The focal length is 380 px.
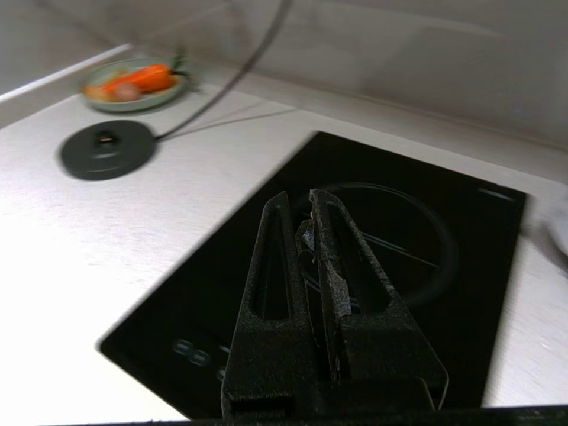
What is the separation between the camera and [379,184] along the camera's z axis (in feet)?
1.665

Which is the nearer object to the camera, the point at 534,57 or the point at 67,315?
the point at 67,315

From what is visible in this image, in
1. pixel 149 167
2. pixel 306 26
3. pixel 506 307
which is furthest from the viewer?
pixel 306 26

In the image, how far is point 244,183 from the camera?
0.514m

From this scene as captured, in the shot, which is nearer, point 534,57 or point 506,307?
point 506,307

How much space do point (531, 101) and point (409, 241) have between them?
28.0 cm

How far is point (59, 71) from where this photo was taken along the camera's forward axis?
27.81 inches

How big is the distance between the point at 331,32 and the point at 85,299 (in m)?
0.532

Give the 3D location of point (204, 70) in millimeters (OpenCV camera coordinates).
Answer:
(-156, -277, 737)

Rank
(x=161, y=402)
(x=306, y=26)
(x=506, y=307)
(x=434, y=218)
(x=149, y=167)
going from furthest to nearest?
1. (x=306, y=26)
2. (x=149, y=167)
3. (x=434, y=218)
4. (x=506, y=307)
5. (x=161, y=402)

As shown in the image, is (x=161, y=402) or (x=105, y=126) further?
(x=105, y=126)

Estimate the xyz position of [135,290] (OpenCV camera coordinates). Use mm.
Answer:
(-154, 80, 391)

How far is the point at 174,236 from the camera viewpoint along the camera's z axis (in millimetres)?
445

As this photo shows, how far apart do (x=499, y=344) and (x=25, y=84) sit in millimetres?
816

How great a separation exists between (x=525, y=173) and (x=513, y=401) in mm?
326

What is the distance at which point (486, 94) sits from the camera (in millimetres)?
552

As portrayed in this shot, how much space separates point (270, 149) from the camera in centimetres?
57.3

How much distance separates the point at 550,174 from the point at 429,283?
0.866ft

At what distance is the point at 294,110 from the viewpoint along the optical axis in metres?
0.657

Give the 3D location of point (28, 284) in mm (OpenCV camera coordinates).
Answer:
(-271, 76, 395)

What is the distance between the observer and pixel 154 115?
63.4 cm

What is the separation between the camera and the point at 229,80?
69.6 centimetres

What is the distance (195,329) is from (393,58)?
0.494 meters
